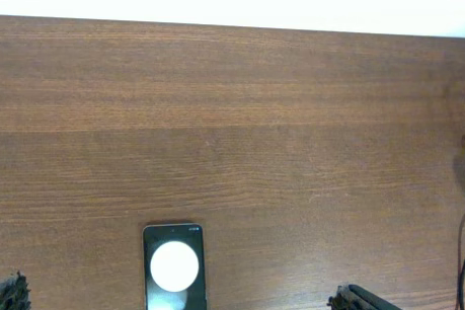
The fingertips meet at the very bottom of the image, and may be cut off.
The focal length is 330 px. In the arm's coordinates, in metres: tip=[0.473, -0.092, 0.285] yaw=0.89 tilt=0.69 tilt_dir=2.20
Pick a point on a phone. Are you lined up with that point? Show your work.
Phone: pixel (173, 246)
Where the gripper would land, going straight down: (132, 264)
Gap right in the picture ≈ 0.047 m
Gap up in the picture ≈ 0.020 m
Picture right, in the arm's axes = (cos(yaw), sin(yaw)) = (cos(0.89), sin(0.89)) = (0.629, 0.777)
Picture up, in the arm's axes = (-sin(yaw), cos(yaw)) = (-0.777, 0.629)
Move = gap right × picture right + gap up × picture up = 0.047 × (0.629, 0.777) + 0.020 × (-0.777, 0.629) = (0.014, 0.049) m
New position = tip + move = (0.473, -0.092) + (0.014, 0.049) = (0.487, -0.043) m
Length of the move = √(0.014² + 0.049²) = 0.051 m
Lined up (within 0.02 m)? 0.051 ≥ 0.02, so no
